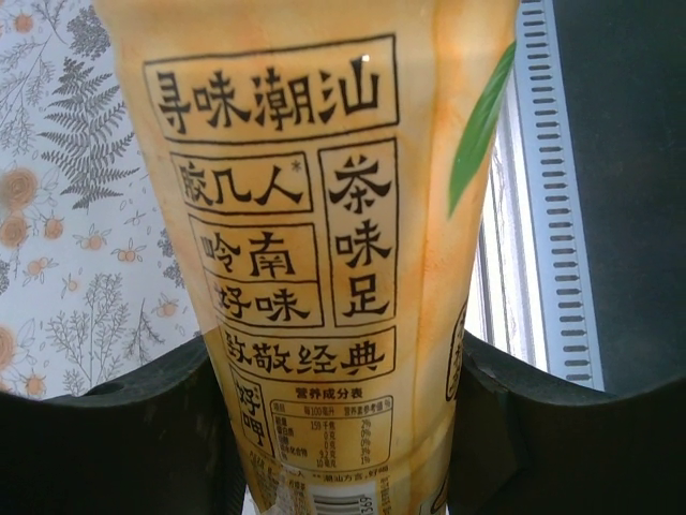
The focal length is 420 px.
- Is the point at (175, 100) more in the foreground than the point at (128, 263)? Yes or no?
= Yes.
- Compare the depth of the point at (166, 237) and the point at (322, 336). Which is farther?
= point at (166, 237)
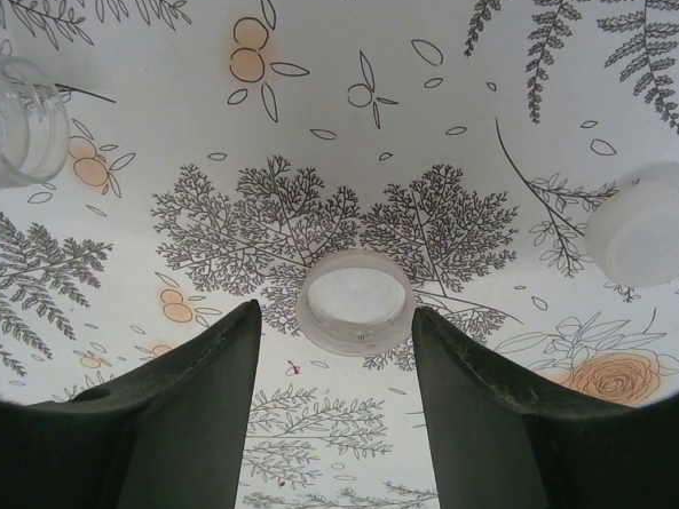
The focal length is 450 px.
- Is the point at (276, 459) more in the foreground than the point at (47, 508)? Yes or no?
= No.
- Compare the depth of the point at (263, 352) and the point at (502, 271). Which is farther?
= point at (263, 352)
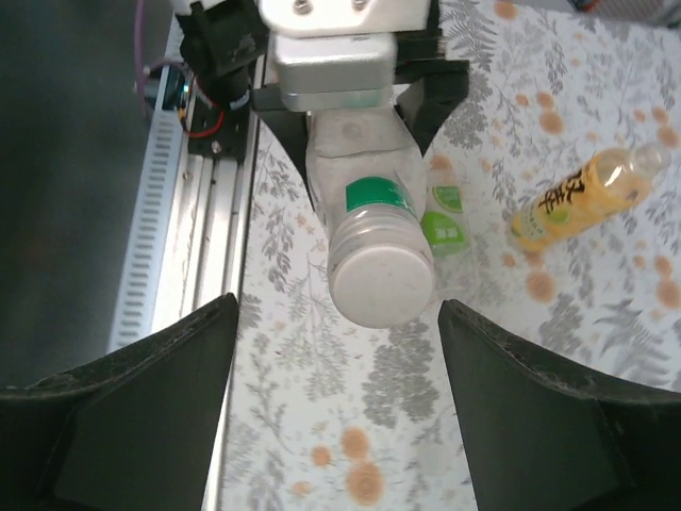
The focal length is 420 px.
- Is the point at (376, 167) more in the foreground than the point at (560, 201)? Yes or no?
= Yes.
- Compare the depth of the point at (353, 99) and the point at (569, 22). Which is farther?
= point at (569, 22)
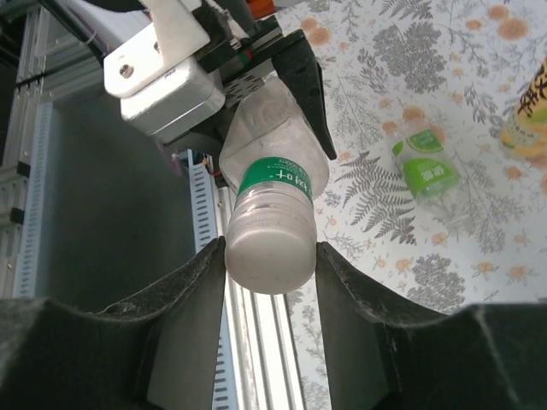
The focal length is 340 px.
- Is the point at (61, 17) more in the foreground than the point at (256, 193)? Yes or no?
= No.
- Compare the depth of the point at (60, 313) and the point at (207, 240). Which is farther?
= point at (207, 240)
